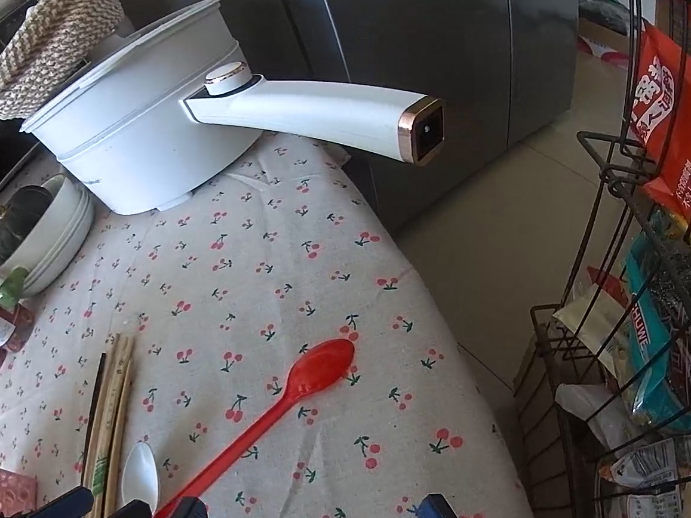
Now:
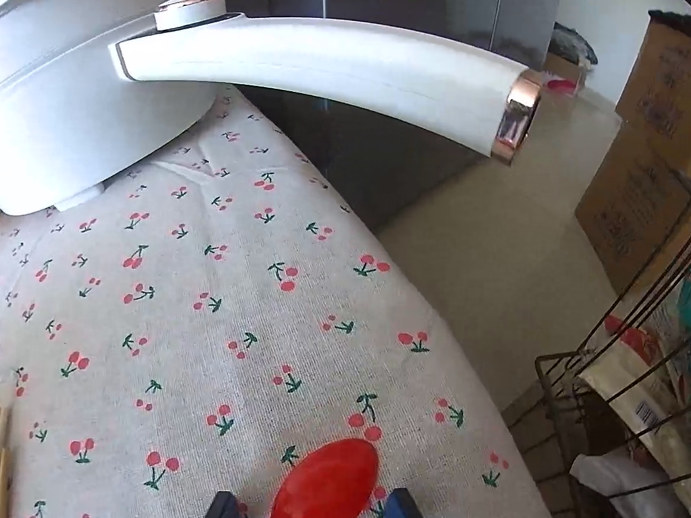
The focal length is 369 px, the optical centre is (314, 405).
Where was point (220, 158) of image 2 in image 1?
[273, 169]
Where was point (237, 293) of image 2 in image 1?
[282, 261]
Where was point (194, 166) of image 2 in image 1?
[256, 177]
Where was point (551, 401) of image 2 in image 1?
[544, 343]
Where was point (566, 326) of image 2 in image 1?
hidden
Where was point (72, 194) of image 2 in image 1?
[169, 199]
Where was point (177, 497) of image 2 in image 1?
[239, 375]
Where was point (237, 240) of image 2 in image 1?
[283, 228]
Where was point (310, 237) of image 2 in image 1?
[329, 223]
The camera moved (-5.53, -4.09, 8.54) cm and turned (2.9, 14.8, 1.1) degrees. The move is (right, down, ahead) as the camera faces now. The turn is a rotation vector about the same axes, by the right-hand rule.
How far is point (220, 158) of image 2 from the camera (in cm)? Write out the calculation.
In image 1: (273, 169)
Lens distortion: too large to triangulate
Depth by eye ≈ 20.0 cm
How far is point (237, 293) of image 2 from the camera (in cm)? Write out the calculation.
In image 1: (282, 261)
Lens distortion: too large to triangulate
Depth by eye ≈ 15.9 cm
